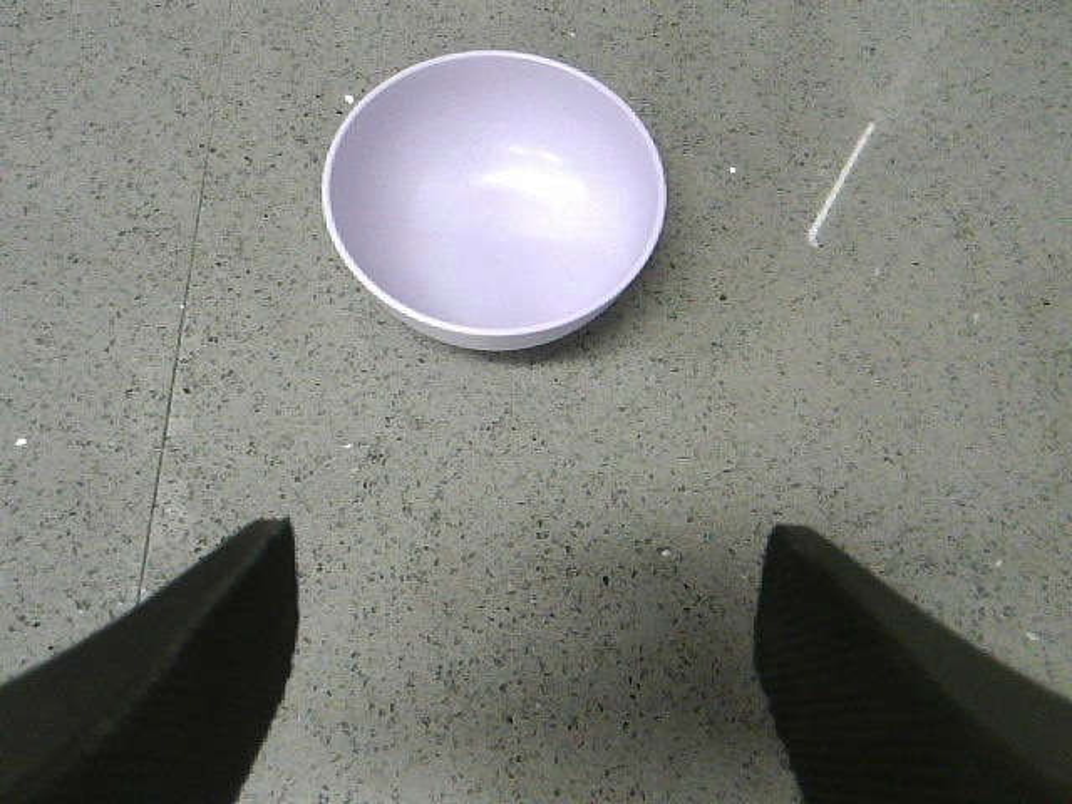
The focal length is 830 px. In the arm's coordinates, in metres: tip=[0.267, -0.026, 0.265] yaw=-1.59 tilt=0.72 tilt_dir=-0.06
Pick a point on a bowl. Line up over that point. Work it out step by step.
Bowl: pixel (496, 185)
Where the gripper would land: (505, 642)
Gap right in the picture ≈ -0.008 m
Gap up in the picture ≈ 0.197 m
Picture right, in the arm's axes = (cos(yaw), sin(yaw)) = (cos(-1.59), sin(-1.59)) = (-0.019, -1.000)
Picture up, in the arm's axes = (-sin(yaw), cos(yaw)) = (1.000, -0.019)
Move = gap right × picture right + gap up × picture up = -0.008 × (-0.019, -1.000) + 0.197 × (1.000, -0.019) = (0.197, 0.004) m
Target = tip + move = (0.267, -0.026) + (0.197, 0.004) = (0.464, -0.022) m
Distance to move = √(0.197² + 0.004²) = 0.197 m
Lined up to begin with (within 0.02 m)? 0.197 ≥ 0.02, so no
